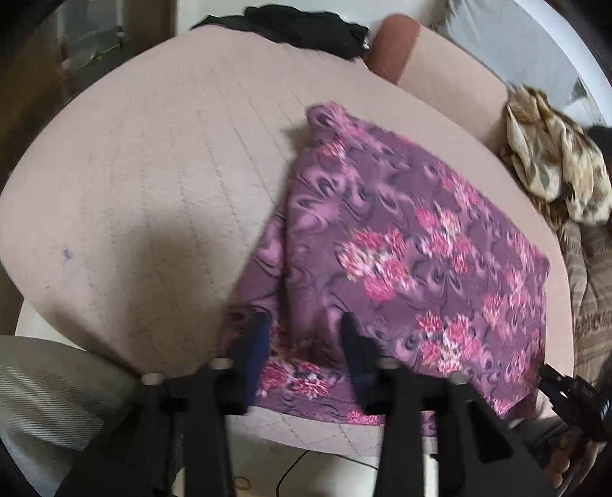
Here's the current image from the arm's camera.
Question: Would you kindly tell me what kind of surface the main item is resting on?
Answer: It is resting on a pale pinkish-beige, rounded surface that looks padded.

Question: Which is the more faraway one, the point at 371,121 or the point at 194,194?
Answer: point at 371,121

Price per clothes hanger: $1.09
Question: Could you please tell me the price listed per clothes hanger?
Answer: $1.09 per hanger

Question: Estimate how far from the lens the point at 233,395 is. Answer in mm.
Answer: 67

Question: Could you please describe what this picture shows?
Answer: A purple fabric item with pink flowers lies folded on a pale, rounded padded surface, with dark gripper fingers in the foreground and other fabrics around the edges.

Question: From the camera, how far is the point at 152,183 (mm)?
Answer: 172

